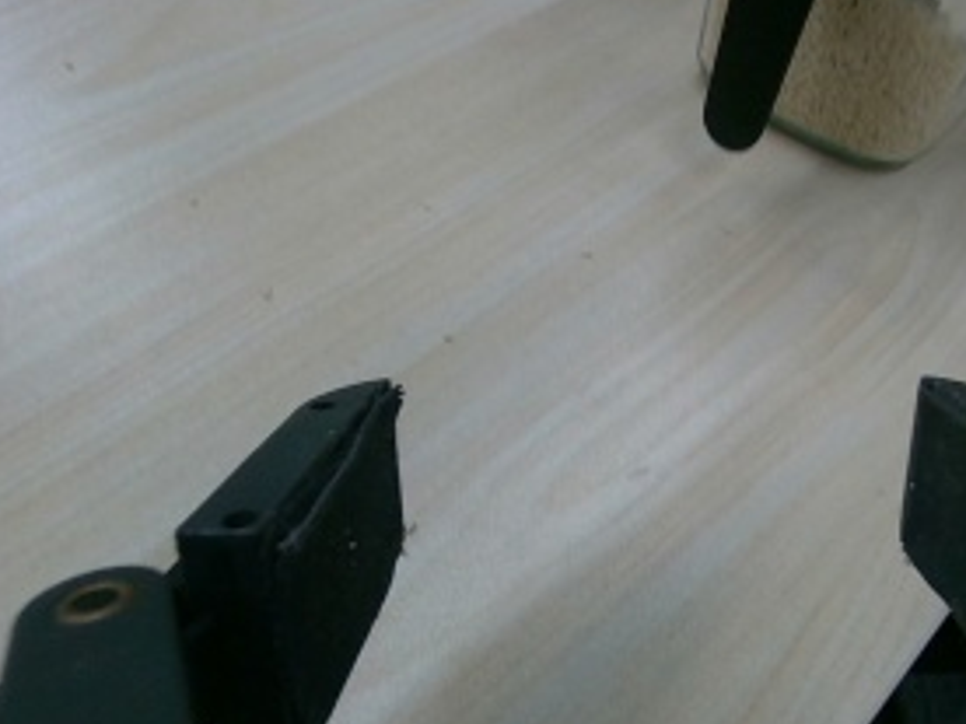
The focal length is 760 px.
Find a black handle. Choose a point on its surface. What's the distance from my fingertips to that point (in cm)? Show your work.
Where the fingertips would meet: pixel (660, 421), depth ~ 11.4 cm
Black handle: pixel (768, 29), depth ~ 15.6 cm
Forward = object depth - fingertip depth = 15.6 - 11.4 = 4.2 cm
Right of the fingertips ~ 2.6 cm
Down from the fingertips ~ -7.8 cm
Distance = sqrt(forward**2 + right**2 + down**2) = sqrt(4.2**2 + 2.6**2 + (-7.8)**2) = 9.2 cm
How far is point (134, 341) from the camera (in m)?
0.16
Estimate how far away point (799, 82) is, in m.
0.19
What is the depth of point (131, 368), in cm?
15.8
